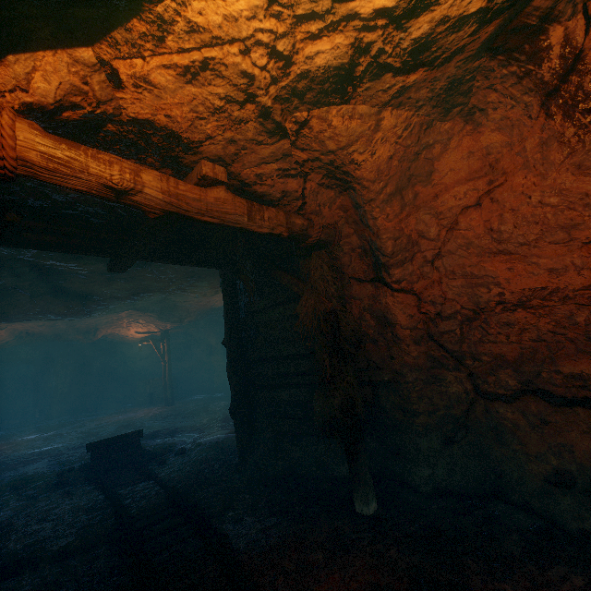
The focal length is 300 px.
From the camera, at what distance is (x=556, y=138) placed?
2.83 m

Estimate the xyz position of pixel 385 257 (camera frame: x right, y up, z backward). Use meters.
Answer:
(1.21, 0.51, -3.96)

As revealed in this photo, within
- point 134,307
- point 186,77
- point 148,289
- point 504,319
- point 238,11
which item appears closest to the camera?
point 238,11

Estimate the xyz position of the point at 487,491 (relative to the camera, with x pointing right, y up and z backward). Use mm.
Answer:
(2472, -2532, -3812)

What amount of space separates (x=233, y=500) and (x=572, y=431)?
464cm

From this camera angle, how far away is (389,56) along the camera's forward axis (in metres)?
2.52

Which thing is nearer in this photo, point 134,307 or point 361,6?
point 361,6

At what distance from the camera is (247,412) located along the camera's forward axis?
590cm

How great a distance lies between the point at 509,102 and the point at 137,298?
10.9 metres

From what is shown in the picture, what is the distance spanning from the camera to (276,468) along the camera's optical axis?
5410 millimetres

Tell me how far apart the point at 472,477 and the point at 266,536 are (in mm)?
2771

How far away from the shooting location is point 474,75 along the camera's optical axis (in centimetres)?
291

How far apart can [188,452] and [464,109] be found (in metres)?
8.73

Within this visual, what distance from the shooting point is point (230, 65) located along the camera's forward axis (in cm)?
241

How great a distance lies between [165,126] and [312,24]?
1551 mm

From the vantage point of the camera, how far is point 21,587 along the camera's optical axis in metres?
3.38

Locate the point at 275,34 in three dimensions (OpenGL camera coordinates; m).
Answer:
(-0.15, 1.99, -2.26)

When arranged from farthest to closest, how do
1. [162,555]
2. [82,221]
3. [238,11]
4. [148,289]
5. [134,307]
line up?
[134,307] → [148,289] → [82,221] → [162,555] → [238,11]

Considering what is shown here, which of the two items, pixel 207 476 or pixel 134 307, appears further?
pixel 134 307

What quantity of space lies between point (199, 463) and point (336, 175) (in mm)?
6382

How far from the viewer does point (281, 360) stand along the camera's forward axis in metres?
5.86

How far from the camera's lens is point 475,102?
3188 mm

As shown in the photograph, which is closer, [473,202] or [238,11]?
[238,11]
